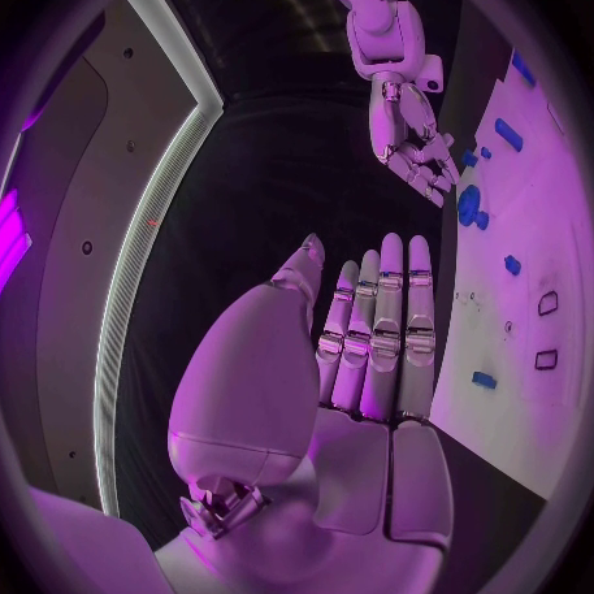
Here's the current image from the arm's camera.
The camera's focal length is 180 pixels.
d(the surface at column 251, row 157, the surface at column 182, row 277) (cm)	64.5
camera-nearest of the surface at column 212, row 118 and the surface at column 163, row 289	surface at column 163, row 289
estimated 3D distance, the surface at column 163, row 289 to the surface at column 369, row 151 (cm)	122.3
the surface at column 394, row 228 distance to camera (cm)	55.2
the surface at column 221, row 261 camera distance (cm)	75.2
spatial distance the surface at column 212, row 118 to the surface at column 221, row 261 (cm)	124.0
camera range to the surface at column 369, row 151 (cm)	64.9
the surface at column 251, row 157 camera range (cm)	85.5
